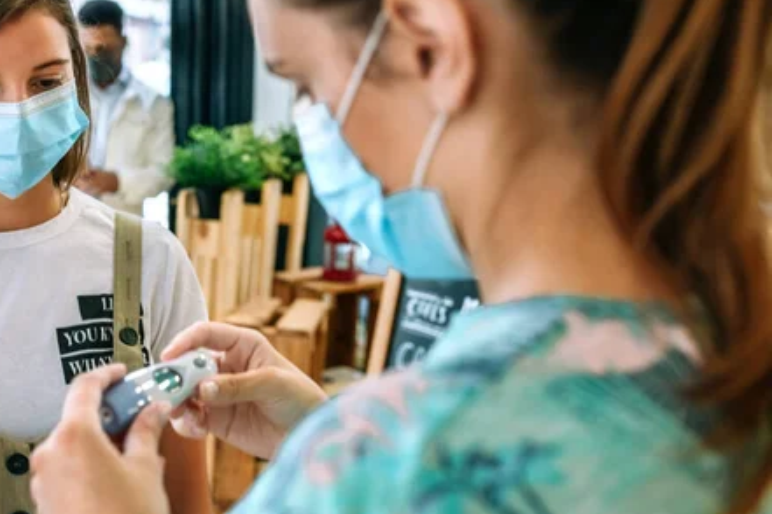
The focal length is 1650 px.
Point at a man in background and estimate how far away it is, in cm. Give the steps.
Position in the image: (121, 118)
Opposite edges: (100, 0), (139, 214)
Apparent size = sqrt((139 - 100)^2 + (214 - 0)^2) = 218 px
True size ≈ 59.7 cm
Depth = focal length * true size / apparent size = 1650 * 59.7 / 218 = 451.9 cm
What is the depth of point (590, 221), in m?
1.102
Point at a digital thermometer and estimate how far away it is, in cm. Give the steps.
Position in the image: (154, 388)
Opposite edges: (102, 418), (216, 357)
Apparent size = sqrt((216 - 102)^2 + (418 - 357)^2) = 129 px
True size ≈ 10.7 cm
Depth = focal length * true size / apparent size = 1650 * 10.7 / 129 = 136.9 cm
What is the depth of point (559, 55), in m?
1.102
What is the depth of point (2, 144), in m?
1.804
